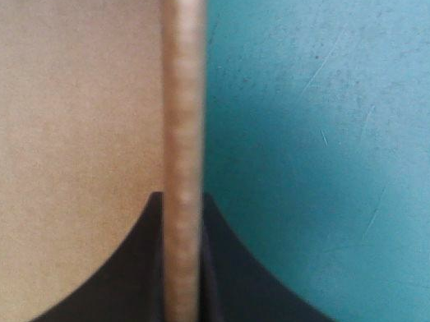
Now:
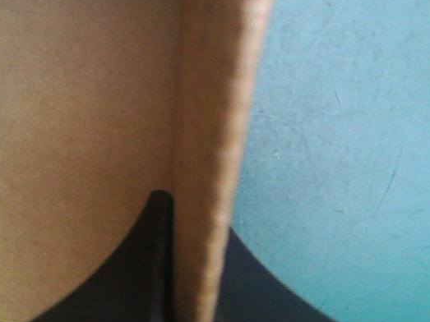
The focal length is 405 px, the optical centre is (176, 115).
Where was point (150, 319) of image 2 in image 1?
on the gripper
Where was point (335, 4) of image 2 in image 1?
[322, 58]
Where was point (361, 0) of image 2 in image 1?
[346, 53]
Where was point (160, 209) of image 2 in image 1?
on the gripper
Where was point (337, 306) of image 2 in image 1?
hidden
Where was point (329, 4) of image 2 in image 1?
[316, 58]
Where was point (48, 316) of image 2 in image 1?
on the gripper
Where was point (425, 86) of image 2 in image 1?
[410, 129]
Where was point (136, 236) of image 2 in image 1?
on the gripper
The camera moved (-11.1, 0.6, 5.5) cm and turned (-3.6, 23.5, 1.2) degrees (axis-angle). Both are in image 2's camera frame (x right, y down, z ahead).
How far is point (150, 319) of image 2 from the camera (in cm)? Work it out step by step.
Match in image 1: it moves with the camera, so can't triangulate
Depth by eye ≈ 6.2 cm
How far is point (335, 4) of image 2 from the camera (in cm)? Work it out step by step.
Match in image 1: (322, 58)
Lens distortion: small
Without the rotation = (322, 58) rotated by (3.6, -23.5, -1.2) degrees = (149, 34)
Shift in x = 149 - 335 = -186 px
Pixels from centre = 149 - 176 = -27 px
Depth = (focal length * move right - pixels from centre * move ahead) / shift = (405 * (-11.1) - (-27) * 5.5) / (-186) = (-4495.5 - (-148.5)) / (-186) = -4347 / (-186) = 23.4 cm
